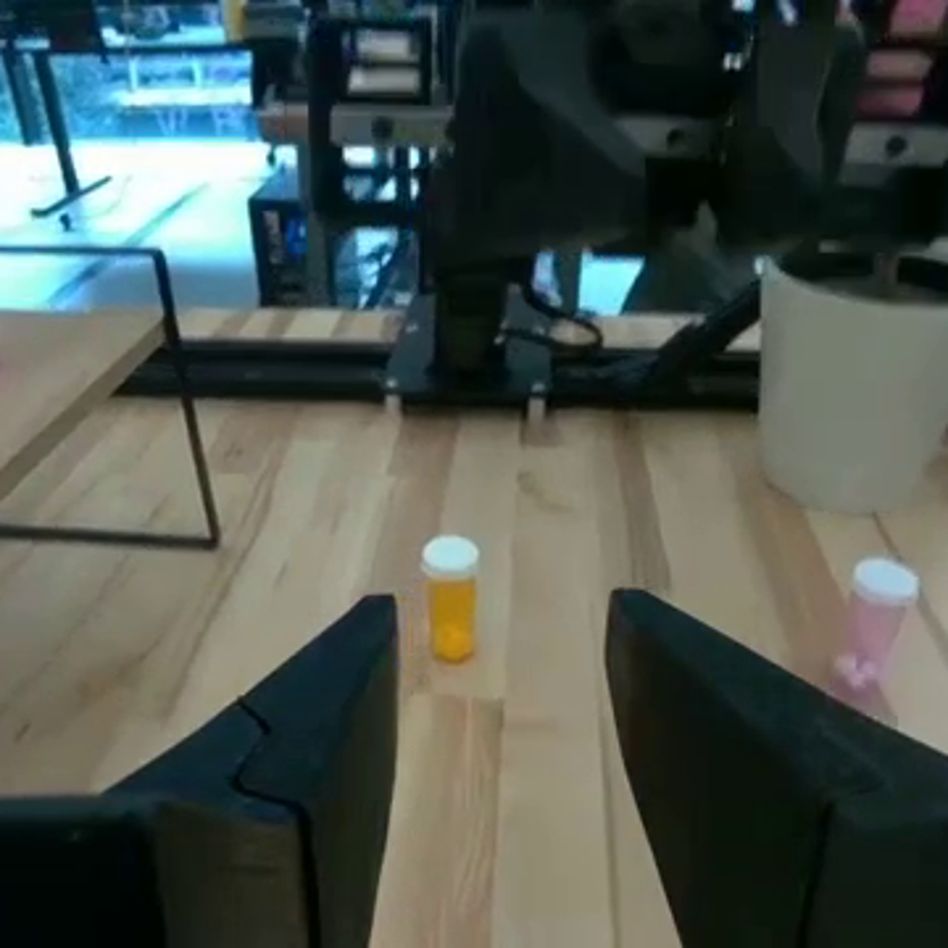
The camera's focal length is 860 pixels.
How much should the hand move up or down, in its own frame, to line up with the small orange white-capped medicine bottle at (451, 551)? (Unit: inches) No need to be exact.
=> 4in down
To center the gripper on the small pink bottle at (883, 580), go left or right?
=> Right
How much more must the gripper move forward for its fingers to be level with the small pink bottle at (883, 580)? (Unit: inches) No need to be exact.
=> 9in
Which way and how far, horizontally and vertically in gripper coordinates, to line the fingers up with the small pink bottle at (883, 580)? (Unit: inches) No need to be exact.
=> 8in right; 4in down
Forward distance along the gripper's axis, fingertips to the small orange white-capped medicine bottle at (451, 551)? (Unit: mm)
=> 268mm
